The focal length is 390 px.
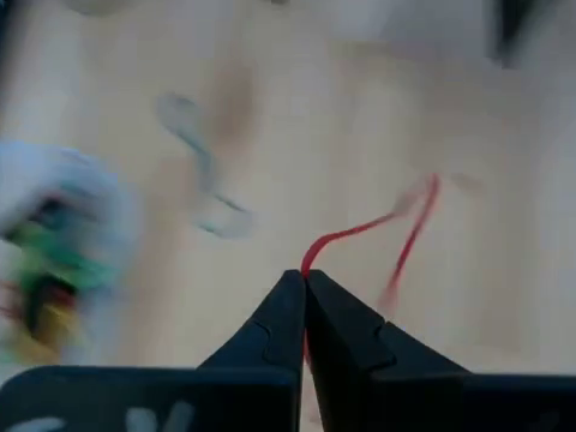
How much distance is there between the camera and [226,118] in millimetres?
353

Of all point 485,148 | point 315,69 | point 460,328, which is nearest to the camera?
point 460,328

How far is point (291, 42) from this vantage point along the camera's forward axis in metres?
0.359

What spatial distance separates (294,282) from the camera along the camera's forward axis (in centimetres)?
9.5

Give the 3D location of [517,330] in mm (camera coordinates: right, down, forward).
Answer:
(167, 84, 295)

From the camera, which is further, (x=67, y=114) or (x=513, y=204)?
(x=67, y=114)

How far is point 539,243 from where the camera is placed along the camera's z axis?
0.999 ft

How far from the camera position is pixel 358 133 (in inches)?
13.23

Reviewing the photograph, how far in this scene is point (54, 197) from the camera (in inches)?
14.04

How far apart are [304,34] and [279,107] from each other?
2.91 inches

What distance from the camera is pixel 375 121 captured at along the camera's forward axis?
13.23 inches

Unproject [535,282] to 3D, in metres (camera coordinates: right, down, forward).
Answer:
(0.182, 0.049, 0.299)

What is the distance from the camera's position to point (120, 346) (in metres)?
0.324

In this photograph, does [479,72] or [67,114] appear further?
[67,114]

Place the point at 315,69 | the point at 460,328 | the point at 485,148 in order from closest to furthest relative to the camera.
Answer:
1. the point at 460,328
2. the point at 485,148
3. the point at 315,69

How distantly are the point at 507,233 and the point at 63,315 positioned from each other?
37.1 cm

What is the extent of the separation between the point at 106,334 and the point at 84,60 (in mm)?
274

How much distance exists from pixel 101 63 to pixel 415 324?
380mm

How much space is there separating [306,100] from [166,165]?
0.140 m

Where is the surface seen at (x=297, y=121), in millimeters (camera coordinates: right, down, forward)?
(7, -83, 344)

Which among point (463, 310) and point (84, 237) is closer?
point (463, 310)

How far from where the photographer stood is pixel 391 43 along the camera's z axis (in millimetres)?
347

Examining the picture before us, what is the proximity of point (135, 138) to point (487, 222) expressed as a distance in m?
0.313
